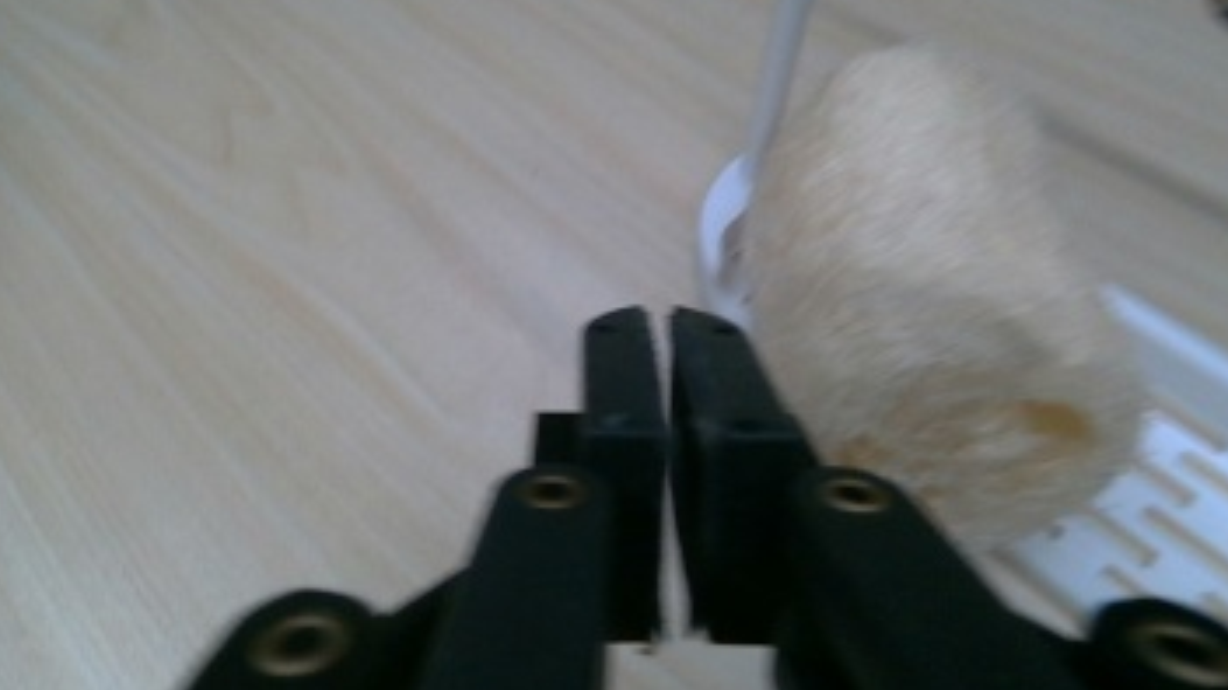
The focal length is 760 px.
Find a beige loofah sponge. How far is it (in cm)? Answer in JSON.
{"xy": [939, 337], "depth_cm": 11.6}
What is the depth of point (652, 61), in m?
0.245
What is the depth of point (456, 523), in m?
0.168
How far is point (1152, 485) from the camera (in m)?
0.164
